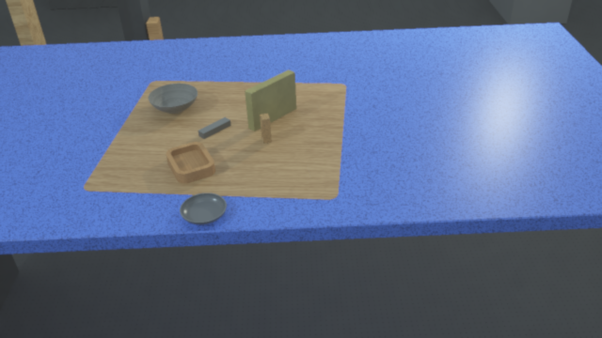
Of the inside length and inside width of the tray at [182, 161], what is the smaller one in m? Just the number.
0.051
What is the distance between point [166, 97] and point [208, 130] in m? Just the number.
0.169
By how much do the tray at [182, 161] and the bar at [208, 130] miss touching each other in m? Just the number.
0.039
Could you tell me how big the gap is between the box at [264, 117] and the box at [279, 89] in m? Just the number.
0.026
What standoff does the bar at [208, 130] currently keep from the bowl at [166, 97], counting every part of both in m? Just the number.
0.072
